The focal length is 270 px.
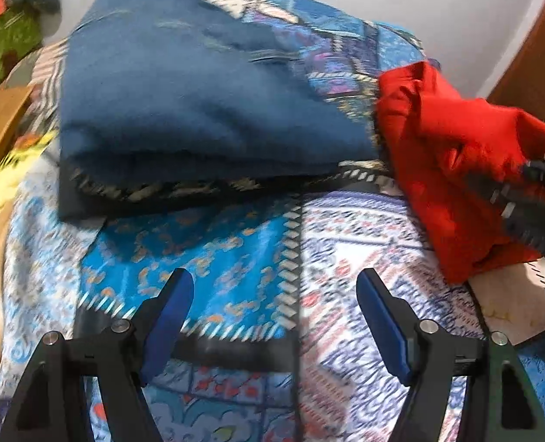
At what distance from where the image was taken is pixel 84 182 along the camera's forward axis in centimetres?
17.9

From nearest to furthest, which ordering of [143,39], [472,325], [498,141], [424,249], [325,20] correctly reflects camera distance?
1. [143,39]
2. [498,141]
3. [472,325]
4. [424,249]
5. [325,20]

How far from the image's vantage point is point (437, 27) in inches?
42.77

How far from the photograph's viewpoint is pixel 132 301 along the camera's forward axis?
19.9 centimetres

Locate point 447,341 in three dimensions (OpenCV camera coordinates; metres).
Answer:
(0.053, 0.038, 0.062)

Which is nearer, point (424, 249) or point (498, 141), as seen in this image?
point (498, 141)

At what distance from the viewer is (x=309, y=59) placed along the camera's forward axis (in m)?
0.35

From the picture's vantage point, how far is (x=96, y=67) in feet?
0.33

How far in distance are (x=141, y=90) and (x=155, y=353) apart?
11.6cm

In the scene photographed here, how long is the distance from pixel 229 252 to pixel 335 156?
0.13m

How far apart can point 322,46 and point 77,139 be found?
0.49 metres

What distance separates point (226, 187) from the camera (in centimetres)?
23.0

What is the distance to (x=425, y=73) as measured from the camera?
0.710 feet

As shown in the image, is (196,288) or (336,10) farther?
(336,10)

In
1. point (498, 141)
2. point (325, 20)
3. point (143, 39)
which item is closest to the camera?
point (143, 39)

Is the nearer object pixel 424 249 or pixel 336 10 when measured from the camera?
pixel 424 249

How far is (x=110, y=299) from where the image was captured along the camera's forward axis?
0.628 ft

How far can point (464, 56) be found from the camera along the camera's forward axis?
1263 millimetres

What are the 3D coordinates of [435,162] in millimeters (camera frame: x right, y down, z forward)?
(157, -54, 218)

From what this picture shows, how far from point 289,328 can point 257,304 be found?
36 mm

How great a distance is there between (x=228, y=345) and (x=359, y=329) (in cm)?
10.7

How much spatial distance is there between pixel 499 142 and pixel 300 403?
255 millimetres

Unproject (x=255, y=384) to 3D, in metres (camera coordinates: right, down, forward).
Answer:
(-0.014, 0.128, 0.180)
